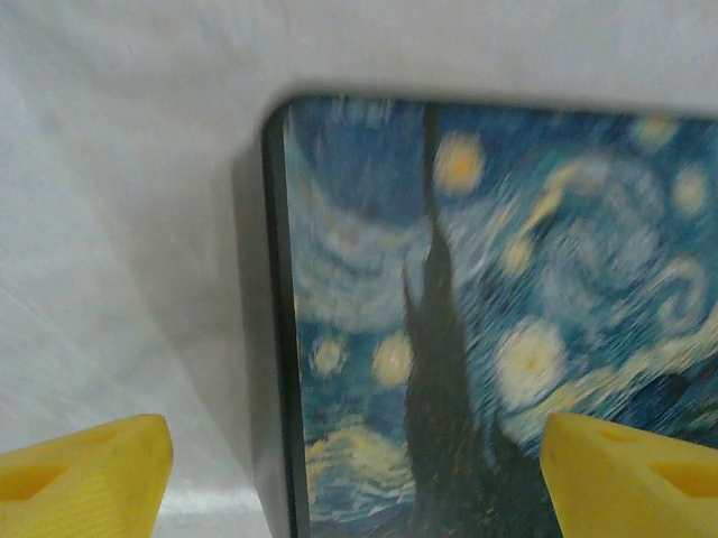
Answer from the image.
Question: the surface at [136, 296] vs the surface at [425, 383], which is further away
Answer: surface at [136, 296]

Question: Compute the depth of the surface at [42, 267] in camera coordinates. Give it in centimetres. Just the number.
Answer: 17.0

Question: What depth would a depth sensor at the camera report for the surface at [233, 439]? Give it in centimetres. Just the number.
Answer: 20.6

